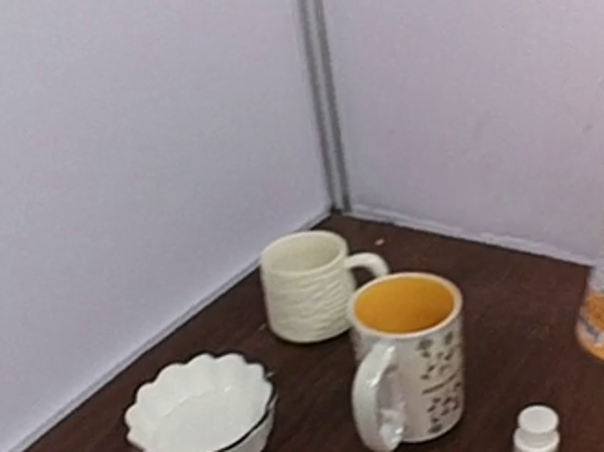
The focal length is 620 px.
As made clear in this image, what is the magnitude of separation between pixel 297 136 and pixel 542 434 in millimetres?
593

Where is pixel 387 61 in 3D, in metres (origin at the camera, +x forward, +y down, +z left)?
(0.827, -0.229, -0.113)

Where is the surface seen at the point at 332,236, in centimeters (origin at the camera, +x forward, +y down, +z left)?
(66.4, 1.2, -3.3)

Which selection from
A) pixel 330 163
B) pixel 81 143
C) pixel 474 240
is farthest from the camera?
pixel 330 163

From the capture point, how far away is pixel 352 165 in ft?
3.106

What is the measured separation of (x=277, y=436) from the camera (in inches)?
20.77

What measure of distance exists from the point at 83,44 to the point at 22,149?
0.418 feet

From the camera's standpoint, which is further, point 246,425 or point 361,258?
point 361,258

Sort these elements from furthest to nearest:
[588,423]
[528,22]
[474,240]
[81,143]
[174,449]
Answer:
[474,240]
[528,22]
[81,143]
[174,449]
[588,423]

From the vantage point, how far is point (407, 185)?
2.939ft

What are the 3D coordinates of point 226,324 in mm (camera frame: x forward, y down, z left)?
(710, 114, 89)

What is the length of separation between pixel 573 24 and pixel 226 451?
1.910 ft

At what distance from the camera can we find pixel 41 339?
0.612m

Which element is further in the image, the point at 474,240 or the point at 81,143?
the point at 474,240

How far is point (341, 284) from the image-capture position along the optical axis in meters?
0.630

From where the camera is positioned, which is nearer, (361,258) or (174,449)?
(174,449)

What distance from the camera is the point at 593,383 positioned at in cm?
50.7

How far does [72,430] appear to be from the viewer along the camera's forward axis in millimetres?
584

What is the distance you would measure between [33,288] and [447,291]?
1.361 ft

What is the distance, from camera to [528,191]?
770 millimetres

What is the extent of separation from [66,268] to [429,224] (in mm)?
518

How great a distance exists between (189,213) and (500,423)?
44.8cm

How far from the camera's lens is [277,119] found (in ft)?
2.812
